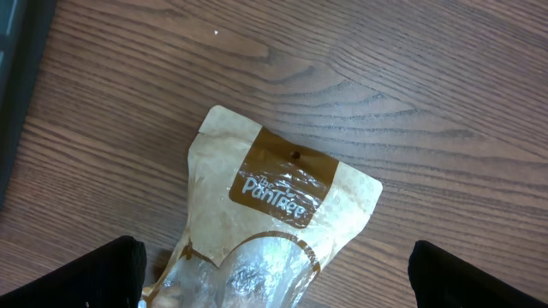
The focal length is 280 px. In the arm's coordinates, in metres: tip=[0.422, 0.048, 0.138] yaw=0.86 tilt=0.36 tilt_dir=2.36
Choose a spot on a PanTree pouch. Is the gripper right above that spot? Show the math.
PanTree pouch: pixel (282, 201)
Going straight down, the gripper lands at: (270, 183)
Gap right in the picture: about 0.010 m
Gap up in the picture: about -0.015 m
Picture right, in the arm's axes = (cos(yaw), sin(yaw)) = (cos(0.86), sin(0.86)) = (0.652, 0.758)
Picture up, in the arm's axes = (-sin(yaw), cos(yaw)) = (-0.758, 0.652)
Move = gap right * picture right + gap up * picture up = 0.010 * (0.652, 0.758) + (-0.015) * (-0.758, 0.652) = (0.018, -0.002) m
New position = tip + move = (0.422, 0.048) + (0.018, -0.002) = (0.440, 0.046) m
Distance to move = sqrt(0.018^2 + (-0.002)^2) = 0.018 m
Lined up (within 0.02 m)? 0.018 < 0.02, so yes
